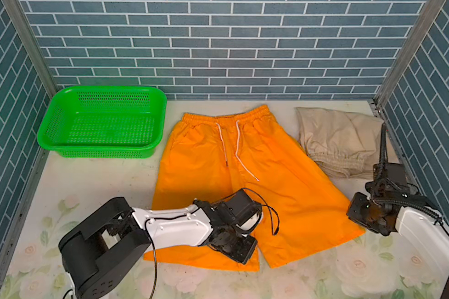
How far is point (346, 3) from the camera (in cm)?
99.7
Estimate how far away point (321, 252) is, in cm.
88.5
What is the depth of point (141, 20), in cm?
103.8
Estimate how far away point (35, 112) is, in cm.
114.3
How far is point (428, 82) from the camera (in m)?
1.02
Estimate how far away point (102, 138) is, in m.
1.13
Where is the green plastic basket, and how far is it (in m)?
(86, 122), 1.182 m
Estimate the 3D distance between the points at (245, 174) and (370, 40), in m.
0.59
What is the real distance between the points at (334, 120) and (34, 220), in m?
0.99
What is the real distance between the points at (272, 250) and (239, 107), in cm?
55.2
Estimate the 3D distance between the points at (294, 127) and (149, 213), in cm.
75.1
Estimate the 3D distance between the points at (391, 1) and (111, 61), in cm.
89.5
